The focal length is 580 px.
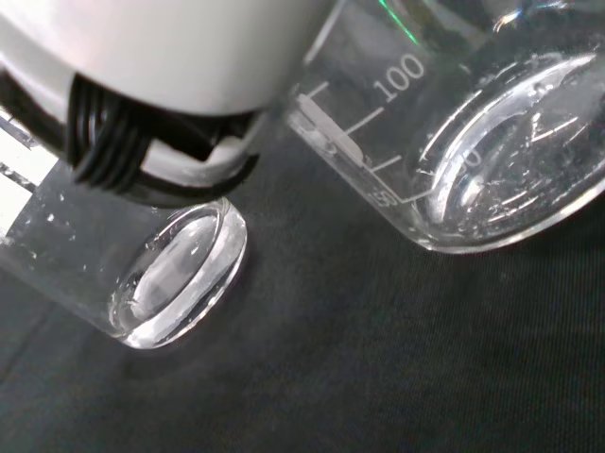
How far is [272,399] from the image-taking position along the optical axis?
0.15 meters

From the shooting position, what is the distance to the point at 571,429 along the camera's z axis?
0.10m

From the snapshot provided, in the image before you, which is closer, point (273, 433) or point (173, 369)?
point (273, 433)

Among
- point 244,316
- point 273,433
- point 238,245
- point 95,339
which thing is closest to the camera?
point 273,433

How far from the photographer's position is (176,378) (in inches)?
7.18

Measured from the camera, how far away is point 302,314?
163mm

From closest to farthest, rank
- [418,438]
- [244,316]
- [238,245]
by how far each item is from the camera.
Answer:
[418,438] < [244,316] < [238,245]

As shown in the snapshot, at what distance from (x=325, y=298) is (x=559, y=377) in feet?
0.23

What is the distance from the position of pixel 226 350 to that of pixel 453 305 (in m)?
0.07

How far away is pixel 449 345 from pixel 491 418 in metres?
0.02

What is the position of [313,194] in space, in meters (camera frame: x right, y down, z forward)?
(0.003, -0.012, 0.204)

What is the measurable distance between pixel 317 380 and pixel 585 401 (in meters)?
0.06

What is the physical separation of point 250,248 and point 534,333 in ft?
0.38

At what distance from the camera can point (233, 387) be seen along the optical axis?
0.16 m

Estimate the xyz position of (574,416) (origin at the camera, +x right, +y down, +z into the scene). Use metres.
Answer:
(0.045, 0.032, 0.098)

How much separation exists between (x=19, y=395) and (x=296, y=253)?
5.93 inches

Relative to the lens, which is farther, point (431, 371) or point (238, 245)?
point (238, 245)

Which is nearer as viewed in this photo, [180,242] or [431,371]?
[431,371]

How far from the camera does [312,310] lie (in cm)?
16.2

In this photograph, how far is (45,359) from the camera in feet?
0.85

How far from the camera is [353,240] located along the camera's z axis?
0.17m

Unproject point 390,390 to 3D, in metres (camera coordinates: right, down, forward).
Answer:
(0.019, 0.036, 0.126)

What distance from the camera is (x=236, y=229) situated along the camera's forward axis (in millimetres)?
210
